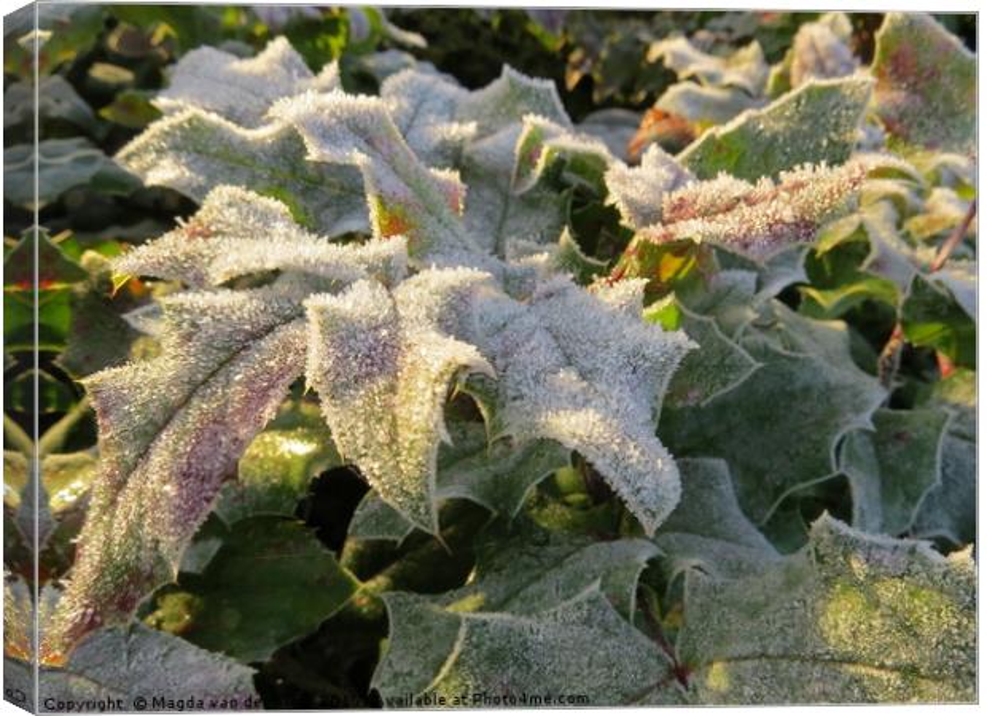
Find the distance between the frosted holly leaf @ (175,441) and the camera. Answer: It's 310 millimeters away.
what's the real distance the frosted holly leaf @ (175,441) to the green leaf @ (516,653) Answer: Approximately 74 millimeters.
